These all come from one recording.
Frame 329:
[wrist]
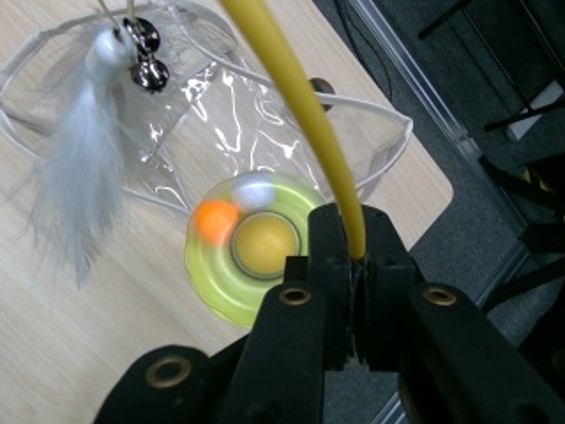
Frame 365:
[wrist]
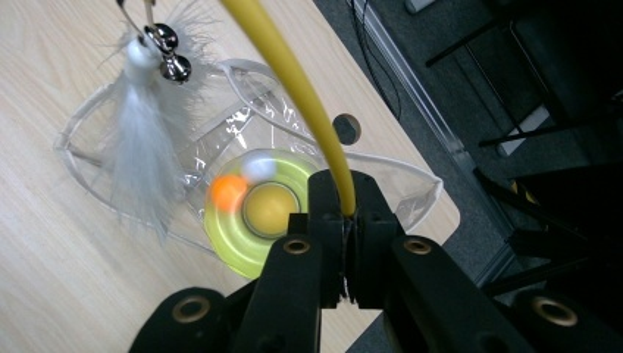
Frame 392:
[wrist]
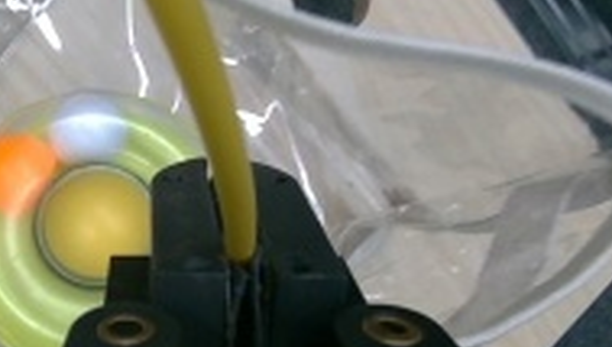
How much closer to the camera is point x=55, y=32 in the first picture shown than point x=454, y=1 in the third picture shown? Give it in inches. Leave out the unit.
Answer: 5.0
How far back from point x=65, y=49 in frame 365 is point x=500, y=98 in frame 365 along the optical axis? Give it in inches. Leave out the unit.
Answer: 38.6
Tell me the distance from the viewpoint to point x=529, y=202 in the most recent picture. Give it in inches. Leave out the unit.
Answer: 10.0
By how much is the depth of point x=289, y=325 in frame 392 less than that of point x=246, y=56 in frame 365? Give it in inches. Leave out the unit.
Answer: 14.6
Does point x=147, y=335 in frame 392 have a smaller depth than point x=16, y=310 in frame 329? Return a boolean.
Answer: true
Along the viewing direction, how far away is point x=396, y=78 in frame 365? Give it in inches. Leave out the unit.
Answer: 51.3
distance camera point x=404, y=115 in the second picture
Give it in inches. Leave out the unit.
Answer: 51.1
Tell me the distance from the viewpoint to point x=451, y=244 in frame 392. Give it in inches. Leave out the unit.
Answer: 17.3
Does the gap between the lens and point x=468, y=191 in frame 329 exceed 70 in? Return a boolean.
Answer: false
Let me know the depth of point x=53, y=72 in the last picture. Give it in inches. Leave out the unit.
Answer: 13.5
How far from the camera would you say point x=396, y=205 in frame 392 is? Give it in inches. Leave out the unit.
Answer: 16.4
